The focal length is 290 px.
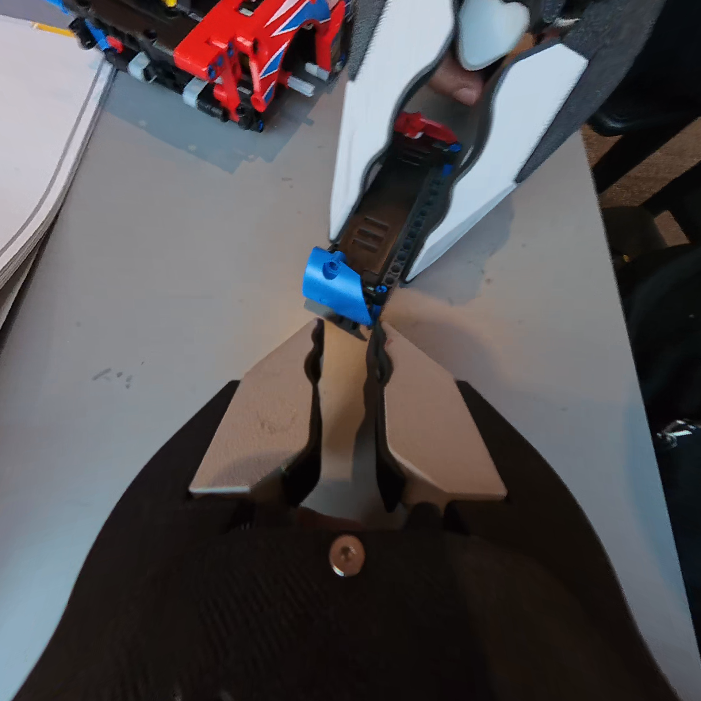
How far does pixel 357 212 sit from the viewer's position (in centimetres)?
14.6

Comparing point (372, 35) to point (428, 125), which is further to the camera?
point (428, 125)

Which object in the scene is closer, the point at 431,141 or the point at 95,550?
the point at 95,550

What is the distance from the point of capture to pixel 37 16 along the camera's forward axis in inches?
7.09

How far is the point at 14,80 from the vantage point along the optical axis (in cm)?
16.8

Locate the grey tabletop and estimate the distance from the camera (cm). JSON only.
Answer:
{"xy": [190, 265], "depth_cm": 15.7}

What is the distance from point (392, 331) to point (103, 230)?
163 mm

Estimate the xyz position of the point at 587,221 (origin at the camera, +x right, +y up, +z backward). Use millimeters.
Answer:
(152, 83, -188)

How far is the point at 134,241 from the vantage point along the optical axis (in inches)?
6.16

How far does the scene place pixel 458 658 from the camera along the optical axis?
0.040 m

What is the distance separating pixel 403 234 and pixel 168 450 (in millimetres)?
131

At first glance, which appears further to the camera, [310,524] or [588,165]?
[588,165]

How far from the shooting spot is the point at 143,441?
13.6cm

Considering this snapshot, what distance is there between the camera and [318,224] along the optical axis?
0.170 metres

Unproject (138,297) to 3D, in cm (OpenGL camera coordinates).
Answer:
(-10.8, 2.7, -15.0)

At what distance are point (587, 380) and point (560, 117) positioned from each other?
0.422 ft

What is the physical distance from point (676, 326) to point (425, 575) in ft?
0.775

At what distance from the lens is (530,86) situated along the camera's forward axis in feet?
0.363
